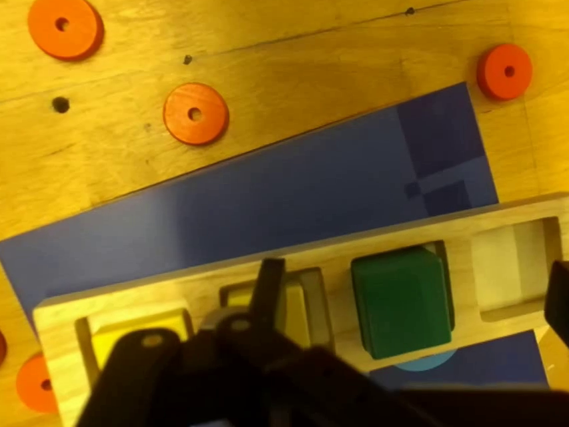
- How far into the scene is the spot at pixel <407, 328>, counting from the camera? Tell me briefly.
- Estimated at 7.1 in.
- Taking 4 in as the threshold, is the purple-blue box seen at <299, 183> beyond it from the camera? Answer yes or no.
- Yes
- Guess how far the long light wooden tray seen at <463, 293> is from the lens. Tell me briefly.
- Estimated at 7.8 in.
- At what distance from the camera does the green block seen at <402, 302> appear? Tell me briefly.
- 7.0 in.
